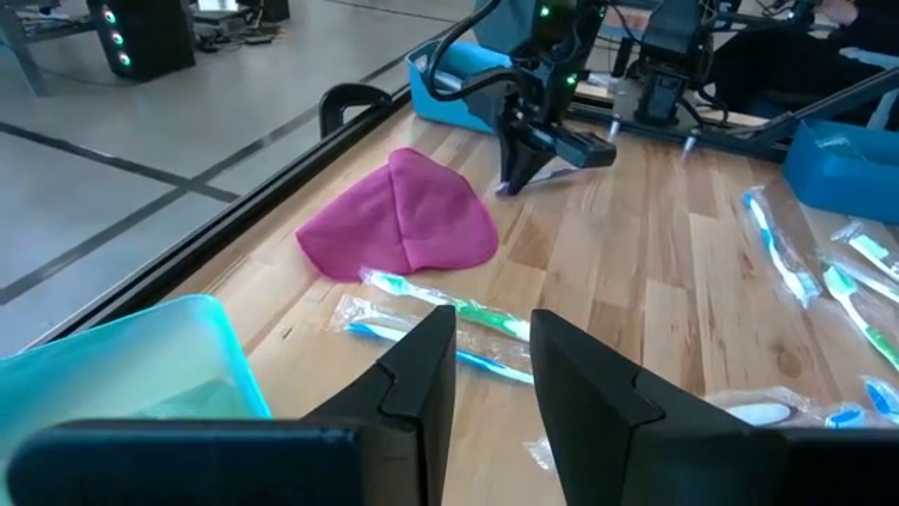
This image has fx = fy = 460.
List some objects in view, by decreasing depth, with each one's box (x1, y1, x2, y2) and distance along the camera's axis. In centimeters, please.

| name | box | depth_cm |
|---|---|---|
| black computer tower | [87, 0, 195, 82] | 306.5 |
| blue plastic bin | [784, 121, 899, 223] | 50.7 |
| magenta cloth | [296, 149, 499, 281] | 45.5 |
| green toothbrush | [848, 233, 899, 281] | 45.2 |
| green toothbrush | [823, 266, 899, 371] | 41.1 |
| blue toothbrush | [743, 193, 820, 306] | 40.9 |
| green toothbrush | [361, 268, 530, 342] | 34.7 |
| blue toothbrush | [347, 322, 534, 385] | 33.6 |
| teal plastic bin | [0, 295, 271, 505] | 28.5 |

